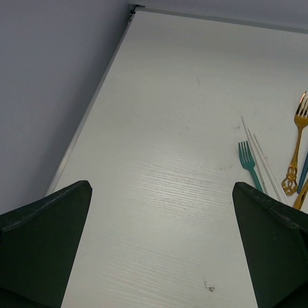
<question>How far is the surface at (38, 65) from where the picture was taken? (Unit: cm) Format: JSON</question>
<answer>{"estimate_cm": 40.8}</answer>
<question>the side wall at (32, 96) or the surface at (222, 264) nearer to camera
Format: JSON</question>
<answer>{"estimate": "surface at (222, 264)"}</answer>
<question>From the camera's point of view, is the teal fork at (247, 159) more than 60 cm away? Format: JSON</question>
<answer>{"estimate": false}</answer>
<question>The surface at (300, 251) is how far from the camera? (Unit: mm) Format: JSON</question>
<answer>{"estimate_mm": 70}</answer>
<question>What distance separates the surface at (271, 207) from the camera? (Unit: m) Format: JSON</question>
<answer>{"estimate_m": 0.096}</answer>
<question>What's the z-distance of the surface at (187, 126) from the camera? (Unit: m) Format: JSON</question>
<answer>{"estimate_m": 0.466}</answer>
